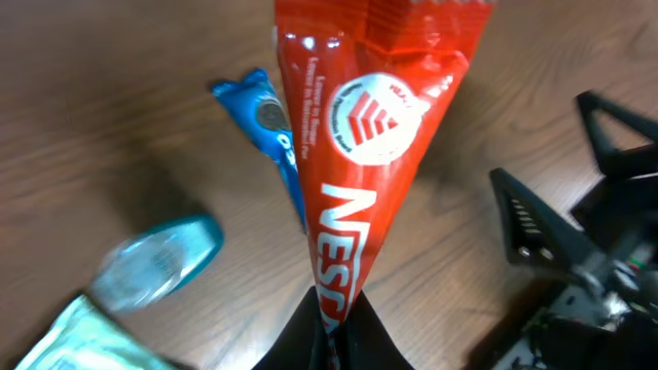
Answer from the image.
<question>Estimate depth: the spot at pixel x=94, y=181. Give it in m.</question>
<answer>Its depth is about 0.303 m.</answer>
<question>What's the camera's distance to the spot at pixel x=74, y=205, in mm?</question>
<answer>Close to 296 mm.</answer>
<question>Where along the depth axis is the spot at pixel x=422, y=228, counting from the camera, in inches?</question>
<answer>Approximately 15.9 in.</answer>
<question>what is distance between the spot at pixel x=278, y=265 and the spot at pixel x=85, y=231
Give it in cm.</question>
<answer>Straight line: 17.7 cm.</answer>
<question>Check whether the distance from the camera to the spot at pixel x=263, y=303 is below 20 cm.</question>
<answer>No.</answer>
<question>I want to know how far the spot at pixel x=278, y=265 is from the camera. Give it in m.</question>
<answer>Around 0.344 m.</answer>
